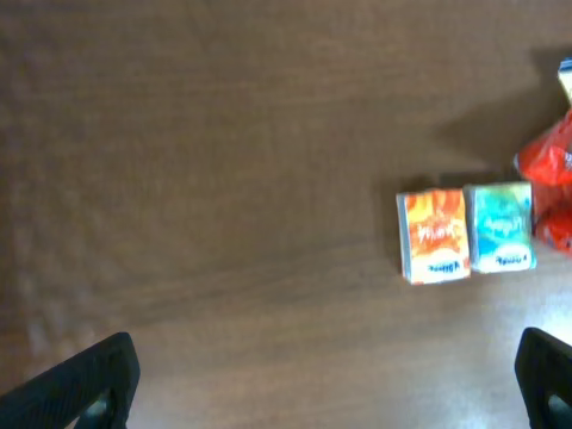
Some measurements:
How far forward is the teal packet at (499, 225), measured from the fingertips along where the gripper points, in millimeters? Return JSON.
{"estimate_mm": 220}
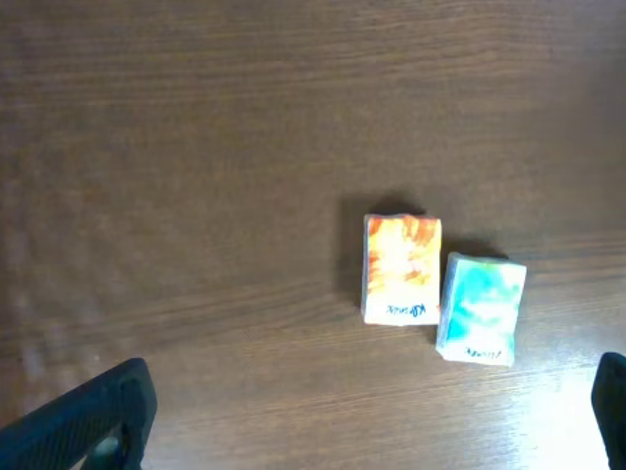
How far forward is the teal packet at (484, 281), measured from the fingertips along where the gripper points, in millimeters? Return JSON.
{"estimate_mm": 192}
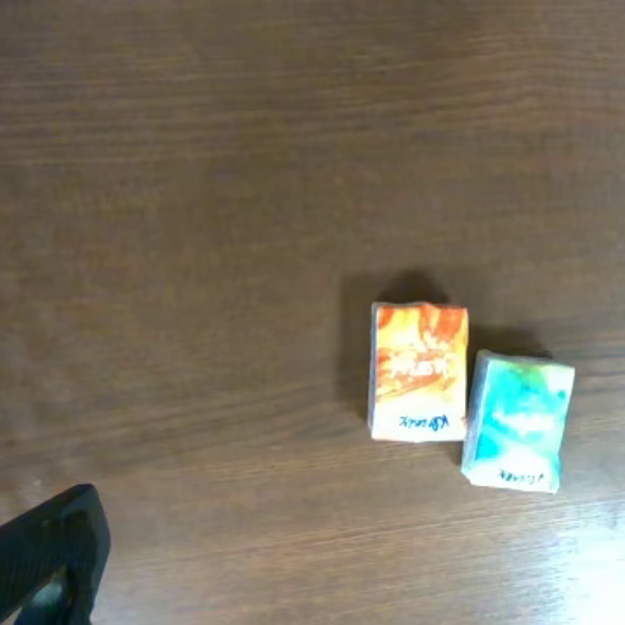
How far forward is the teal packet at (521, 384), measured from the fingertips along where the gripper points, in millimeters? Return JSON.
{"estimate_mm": 193}
